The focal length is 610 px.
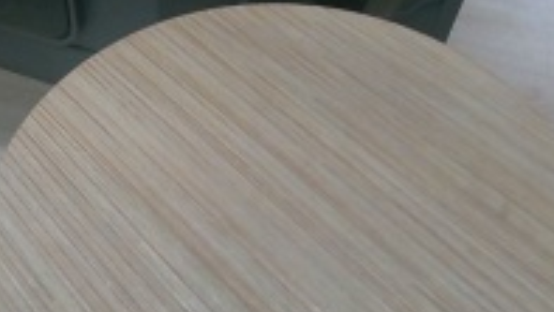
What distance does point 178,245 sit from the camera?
7.0 cm

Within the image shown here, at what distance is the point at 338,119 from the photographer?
8.1cm

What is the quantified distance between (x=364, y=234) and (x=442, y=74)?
0.089 ft

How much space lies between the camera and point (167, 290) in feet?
0.218

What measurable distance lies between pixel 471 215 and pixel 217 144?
0.031 meters

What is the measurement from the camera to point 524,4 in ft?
1.059

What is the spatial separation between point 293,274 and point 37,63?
19.0 cm

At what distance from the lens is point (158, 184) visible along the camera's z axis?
0.074 meters

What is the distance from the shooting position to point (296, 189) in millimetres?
75

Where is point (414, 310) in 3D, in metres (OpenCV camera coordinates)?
(0.015, 0.017, 0.067)

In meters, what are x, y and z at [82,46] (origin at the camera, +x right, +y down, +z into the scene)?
(-0.067, -0.038, 0.208)

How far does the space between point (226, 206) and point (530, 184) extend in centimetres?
3.7

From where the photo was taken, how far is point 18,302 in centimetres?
6.5

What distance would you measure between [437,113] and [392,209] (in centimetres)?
1.6

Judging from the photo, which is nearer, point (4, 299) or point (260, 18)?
point (4, 299)

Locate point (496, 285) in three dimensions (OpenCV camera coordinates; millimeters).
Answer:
(24, 14, 70)

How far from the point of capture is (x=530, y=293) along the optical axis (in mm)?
70

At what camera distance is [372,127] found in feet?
0.263

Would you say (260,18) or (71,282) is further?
(260,18)
